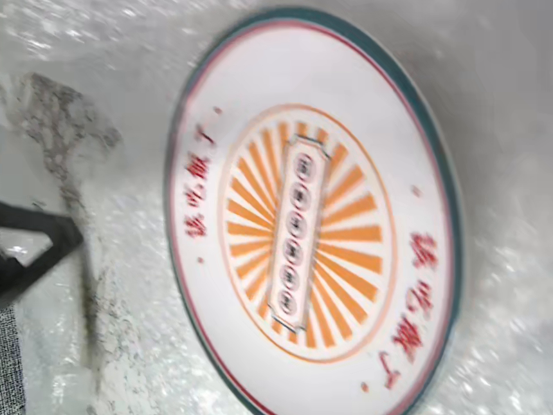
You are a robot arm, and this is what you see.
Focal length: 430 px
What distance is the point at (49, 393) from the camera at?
430 mm
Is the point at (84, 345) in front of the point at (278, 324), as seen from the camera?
no
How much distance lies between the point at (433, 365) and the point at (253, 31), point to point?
163 mm
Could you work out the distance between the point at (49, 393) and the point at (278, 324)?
317 mm
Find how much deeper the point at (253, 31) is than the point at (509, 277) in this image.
79 mm
